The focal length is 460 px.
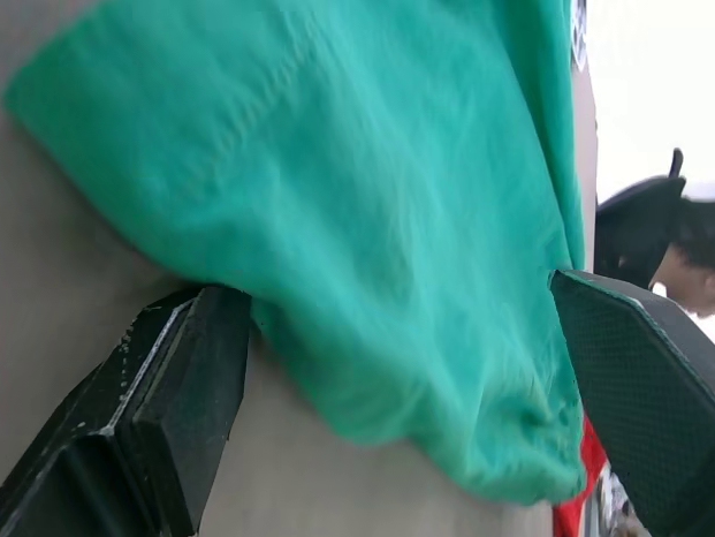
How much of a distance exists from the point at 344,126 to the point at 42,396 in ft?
0.219

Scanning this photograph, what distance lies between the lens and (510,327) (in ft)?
0.598

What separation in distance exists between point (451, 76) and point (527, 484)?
0.168 m

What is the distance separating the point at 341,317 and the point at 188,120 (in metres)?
0.042

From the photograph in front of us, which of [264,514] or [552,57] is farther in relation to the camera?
[552,57]

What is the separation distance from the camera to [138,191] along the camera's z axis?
0.067m

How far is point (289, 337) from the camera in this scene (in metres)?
0.087

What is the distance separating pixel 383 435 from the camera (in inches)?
4.40

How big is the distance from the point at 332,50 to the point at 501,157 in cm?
12.2

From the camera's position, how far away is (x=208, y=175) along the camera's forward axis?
7.0 centimetres

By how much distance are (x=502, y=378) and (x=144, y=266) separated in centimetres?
13.0

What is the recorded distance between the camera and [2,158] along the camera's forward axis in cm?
6.2

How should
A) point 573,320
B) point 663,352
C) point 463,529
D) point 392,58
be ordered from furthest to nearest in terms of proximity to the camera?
1. point 463,529
2. point 392,58
3. point 573,320
4. point 663,352

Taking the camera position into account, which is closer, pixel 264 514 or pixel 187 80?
pixel 187 80

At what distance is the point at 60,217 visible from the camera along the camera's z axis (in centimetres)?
6.9

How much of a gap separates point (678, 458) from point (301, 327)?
61 millimetres

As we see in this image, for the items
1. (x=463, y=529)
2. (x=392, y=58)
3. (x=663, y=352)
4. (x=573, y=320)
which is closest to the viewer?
(x=663, y=352)

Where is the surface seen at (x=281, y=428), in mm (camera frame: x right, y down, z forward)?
(-17, 35, 100)

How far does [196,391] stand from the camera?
0.066 m

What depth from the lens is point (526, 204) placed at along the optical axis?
20.4 centimetres

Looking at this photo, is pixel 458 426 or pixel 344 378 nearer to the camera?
pixel 344 378

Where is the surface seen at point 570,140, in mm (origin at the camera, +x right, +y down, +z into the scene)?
(108, -65, 231)

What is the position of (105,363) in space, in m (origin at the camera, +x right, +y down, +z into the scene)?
(-0.035, 0.013, 0.063)
